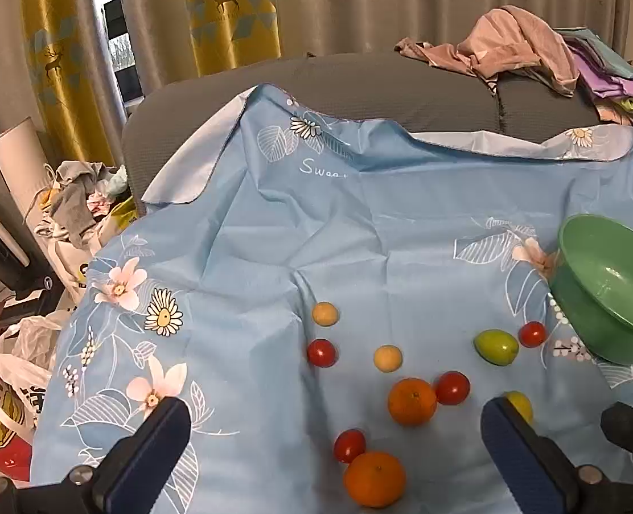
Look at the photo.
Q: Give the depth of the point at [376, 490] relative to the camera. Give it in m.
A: Approx. 0.203 m
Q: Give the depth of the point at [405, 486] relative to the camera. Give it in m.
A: Approx. 0.212 m
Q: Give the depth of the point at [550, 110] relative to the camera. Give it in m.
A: Approx. 0.580 m
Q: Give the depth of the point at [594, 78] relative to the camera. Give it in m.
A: Approx. 0.513 m
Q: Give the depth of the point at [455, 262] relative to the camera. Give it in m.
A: Approx. 0.397 m
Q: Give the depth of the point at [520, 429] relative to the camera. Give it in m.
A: Approx. 0.077 m
